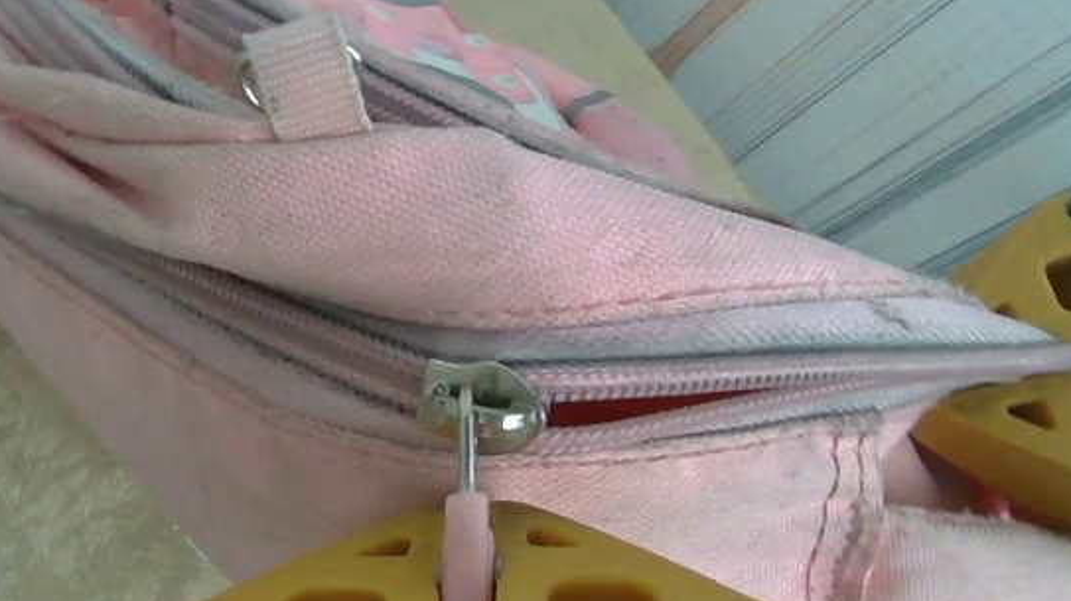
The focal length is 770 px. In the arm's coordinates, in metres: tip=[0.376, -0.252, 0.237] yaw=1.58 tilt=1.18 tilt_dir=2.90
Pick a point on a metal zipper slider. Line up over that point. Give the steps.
Metal zipper slider: at (474, 402)
Spot straight below the gripper: (462, 539)
Gap right in the image ≈ -0.009 m
Gap up in the image ≈ 0.008 m
Image right, in the arm's axes = (cos(yaw), sin(yaw)) = (cos(1.58), sin(1.58)) = (-0.009, 1.000)
Image up, in the arm's axes = (-sin(yaw), cos(yaw)) = (-1.000, -0.009)
Move = gap right × image right + gap up × image up = -0.009 × (-0.009, 1.000) + 0.008 × (-1.000, -0.009) = (-0.008, -0.009) m
Target = tip + move = (0.376, -0.252) + (-0.008, -0.009) = (0.368, -0.261) m
Distance to move = √((-0.008)² + (-0.009)²) = 0.012 m
Lined up before moving (within 0.02 m)? 0.012 < 0.02, so yes
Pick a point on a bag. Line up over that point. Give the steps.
Bag: at (233, 176)
Spot straight below the gripper: (462, 539)
Gap right in the image ≈ -0.039 m
Gap up in the image ≈ 0.031 m
Image right, in the arm's axes = (cos(yaw), sin(yaw)) = (cos(1.58), sin(1.58)) = (-0.009, 1.000)
Image up, in the arm's axes = (-sin(yaw), cos(yaw)) = (-1.000, -0.009)
Move = gap right × image right + gap up × image up = -0.039 × (-0.009, 1.000) + 0.031 × (-1.000, -0.009) = (-0.031, -0.039) m
Target = tip + move = (0.376, -0.252) + (-0.031, -0.039) = (0.345, -0.291) m
Distance to move = √((-0.031)² + (-0.039)²) = 0.050 m
Lined up before moving (within 0.02 m)? 0.050 ≥ 0.02, so no
